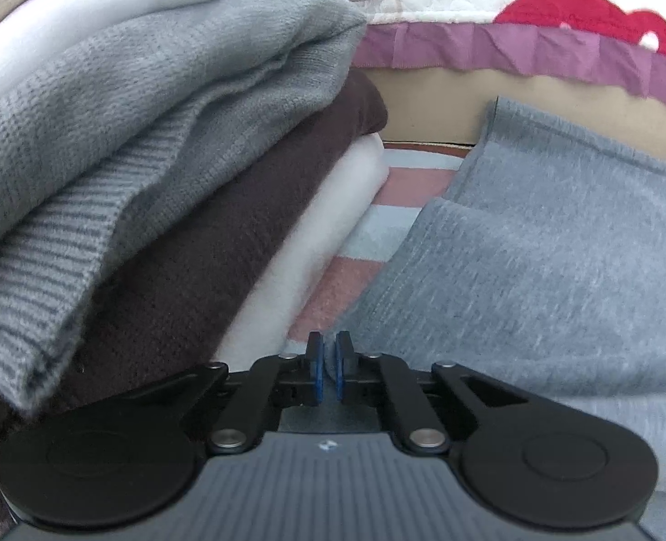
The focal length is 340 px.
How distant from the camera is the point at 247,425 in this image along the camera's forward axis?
0.07 meters

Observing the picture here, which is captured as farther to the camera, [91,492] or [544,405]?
[544,405]

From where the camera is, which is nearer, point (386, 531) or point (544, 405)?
point (386, 531)

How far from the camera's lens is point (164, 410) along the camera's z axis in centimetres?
6.6

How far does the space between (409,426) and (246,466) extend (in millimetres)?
35

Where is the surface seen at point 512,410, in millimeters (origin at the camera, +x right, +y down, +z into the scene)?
(43, 33, 67)

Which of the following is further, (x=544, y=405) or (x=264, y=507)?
(x=544, y=405)

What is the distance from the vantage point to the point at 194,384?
8.3cm

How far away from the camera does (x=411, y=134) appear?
341 millimetres

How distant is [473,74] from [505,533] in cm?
37.7

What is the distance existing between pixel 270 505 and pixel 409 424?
35mm

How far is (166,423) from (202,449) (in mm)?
11

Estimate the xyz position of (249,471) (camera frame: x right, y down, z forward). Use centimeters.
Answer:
(-1.5, 3.7, 5.2)

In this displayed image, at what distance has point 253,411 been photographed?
7.1 centimetres

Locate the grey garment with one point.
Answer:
(548, 262)

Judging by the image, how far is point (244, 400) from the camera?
76 millimetres

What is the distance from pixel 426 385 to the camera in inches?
3.67

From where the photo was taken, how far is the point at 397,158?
0.998ft
